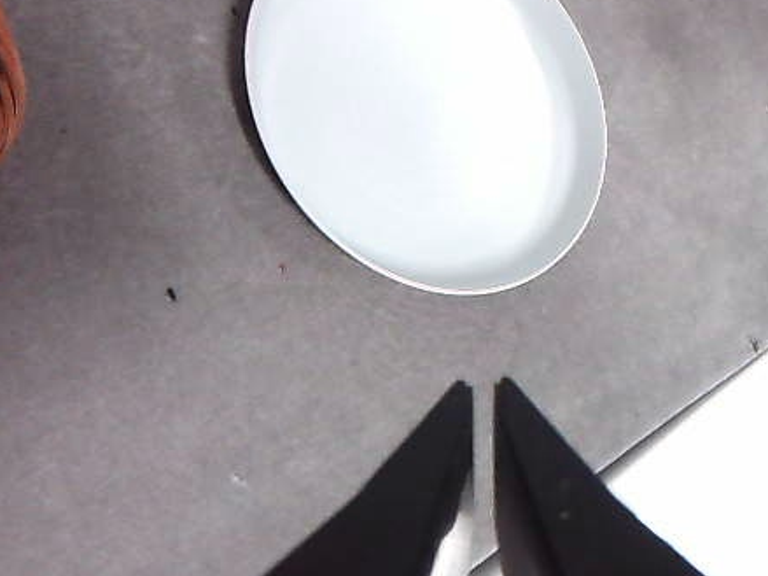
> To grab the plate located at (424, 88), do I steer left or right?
Left.
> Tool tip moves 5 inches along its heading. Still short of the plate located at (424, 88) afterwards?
Yes.
